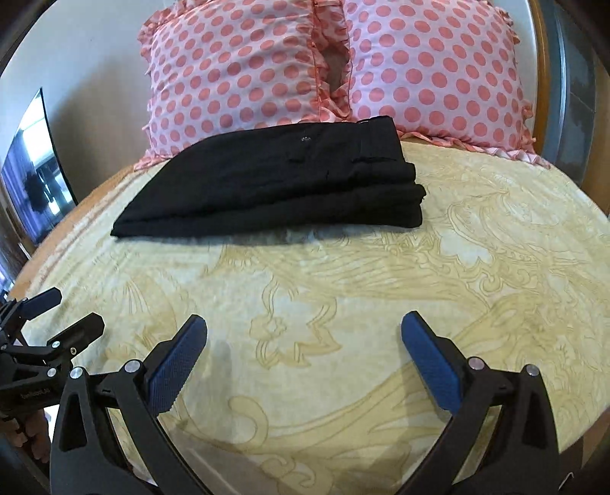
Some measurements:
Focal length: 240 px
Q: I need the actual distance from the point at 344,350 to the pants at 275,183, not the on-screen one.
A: About 131 millimetres.
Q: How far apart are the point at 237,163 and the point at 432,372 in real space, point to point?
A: About 266 millimetres.
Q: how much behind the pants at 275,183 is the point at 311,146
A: About 67 millimetres.
